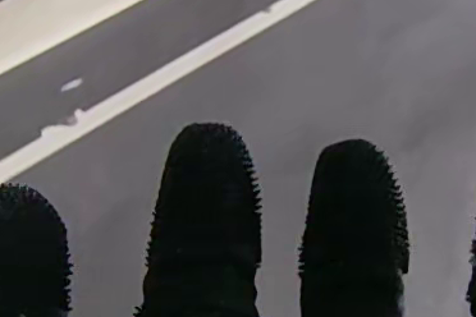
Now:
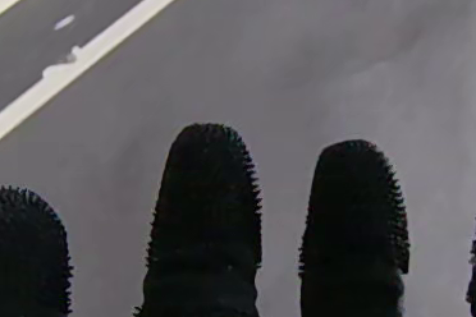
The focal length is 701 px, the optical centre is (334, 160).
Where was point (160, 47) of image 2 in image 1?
[162, 121]
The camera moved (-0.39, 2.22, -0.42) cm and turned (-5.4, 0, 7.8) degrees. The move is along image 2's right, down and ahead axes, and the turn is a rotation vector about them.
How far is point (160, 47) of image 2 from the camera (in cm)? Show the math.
In image 1: (162, 121)
Lens distortion: small
Without the rotation = (162, 121) rotated by (5.4, 0, -7.8) degrees = (152, 78)
Parallax in y = 78 - 47 = 31 px
Pixels from centre = 78 - 160 = -82 px
Depth = (focal length · move down - pixels from centre · move ahead) / parallax = (701 · 2.22 - (-82) · (-0.42)) / 31 = (1556.22 - 34.44) / 31 = 1521.78 / 31 = 49.1 cm
